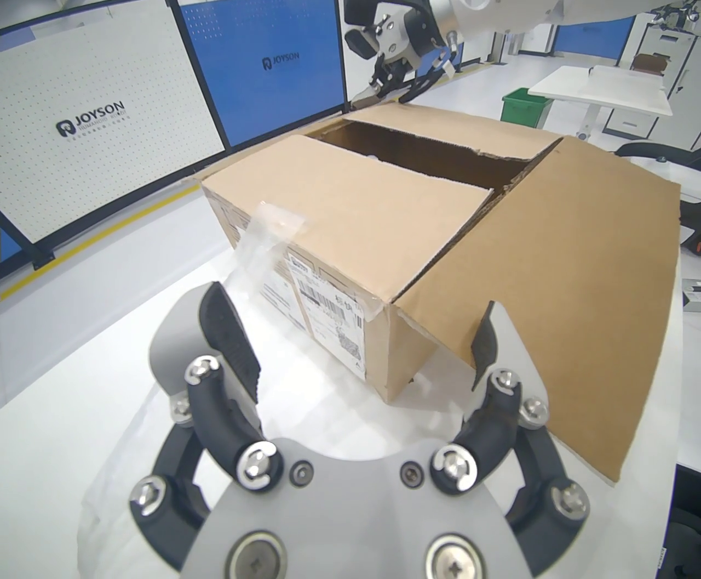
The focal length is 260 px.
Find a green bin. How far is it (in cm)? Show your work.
Pixel: (522, 108)
Opposite edges: (503, 102), (548, 111)
Span in the image = sqrt((548 - 503)**2 + (111 - 102)**2) = 46 px
Real span ~ 27.5 cm
Distance from the camera = focal length * real span / span in the image = 260 * 27.5 / 46 = 155.4 cm
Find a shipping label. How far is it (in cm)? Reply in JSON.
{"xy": [327, 307], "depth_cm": 20.3}
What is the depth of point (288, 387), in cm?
27.7
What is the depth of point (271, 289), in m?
0.29
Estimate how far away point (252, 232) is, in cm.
19.8
